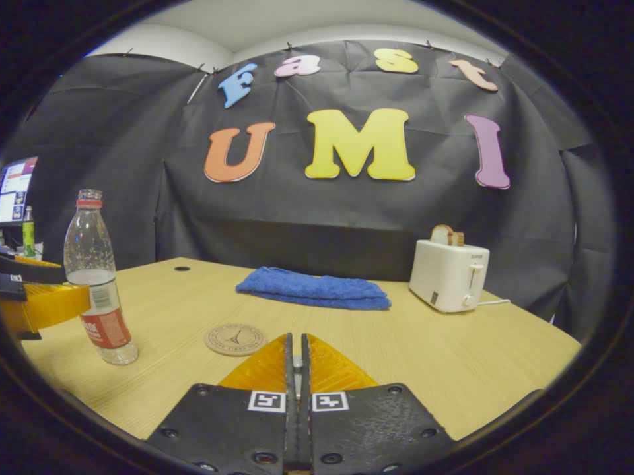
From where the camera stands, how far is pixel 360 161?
69.2 centimetres

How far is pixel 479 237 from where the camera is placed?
0.601m

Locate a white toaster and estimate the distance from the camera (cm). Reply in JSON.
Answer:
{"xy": [449, 274], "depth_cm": 41.9}

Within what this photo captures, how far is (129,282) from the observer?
1.492ft

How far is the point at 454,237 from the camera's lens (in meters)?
0.483

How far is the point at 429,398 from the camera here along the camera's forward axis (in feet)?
0.504

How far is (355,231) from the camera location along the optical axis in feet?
2.348

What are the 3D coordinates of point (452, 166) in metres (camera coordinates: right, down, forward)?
(0.458, -0.279, 0.595)

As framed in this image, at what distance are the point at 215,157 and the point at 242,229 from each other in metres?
0.397

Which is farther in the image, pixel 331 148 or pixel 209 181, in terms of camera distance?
pixel 209 181

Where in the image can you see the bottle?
(96, 284)

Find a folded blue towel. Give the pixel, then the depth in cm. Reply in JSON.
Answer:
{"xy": [314, 288], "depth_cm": 52.4}

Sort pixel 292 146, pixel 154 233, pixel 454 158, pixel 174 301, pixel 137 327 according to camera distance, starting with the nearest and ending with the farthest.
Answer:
pixel 137 327, pixel 174 301, pixel 454 158, pixel 292 146, pixel 154 233

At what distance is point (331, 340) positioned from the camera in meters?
0.311

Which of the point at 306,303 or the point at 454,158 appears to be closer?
the point at 306,303

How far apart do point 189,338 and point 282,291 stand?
0.929 ft

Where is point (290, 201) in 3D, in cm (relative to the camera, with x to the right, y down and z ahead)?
(-8.9, -14.7, 76.0)

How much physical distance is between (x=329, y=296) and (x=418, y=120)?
73.3 cm

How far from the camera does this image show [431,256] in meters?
0.511

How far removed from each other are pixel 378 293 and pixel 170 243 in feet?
3.133

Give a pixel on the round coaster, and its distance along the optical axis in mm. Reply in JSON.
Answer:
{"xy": [236, 340], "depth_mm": 274}
